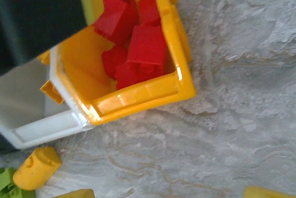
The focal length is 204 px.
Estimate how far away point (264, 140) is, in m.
0.187
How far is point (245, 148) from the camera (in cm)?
19.1
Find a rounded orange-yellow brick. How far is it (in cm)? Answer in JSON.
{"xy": [37, 167], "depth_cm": 24.7}
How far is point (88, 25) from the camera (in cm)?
9.7
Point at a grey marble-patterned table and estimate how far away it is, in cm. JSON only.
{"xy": [249, 125], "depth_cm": 19.5}
